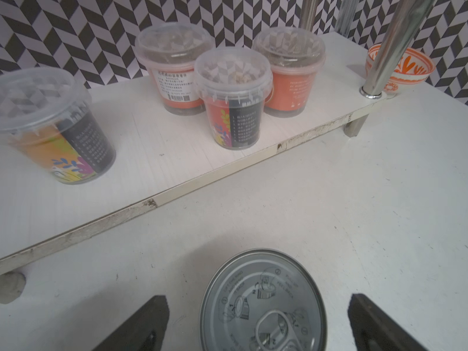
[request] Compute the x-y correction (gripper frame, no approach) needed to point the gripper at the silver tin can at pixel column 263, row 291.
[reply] right by 0.4 in / down by 0.8 in
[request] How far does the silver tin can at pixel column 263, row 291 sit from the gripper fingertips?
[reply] roughly 1.2 in
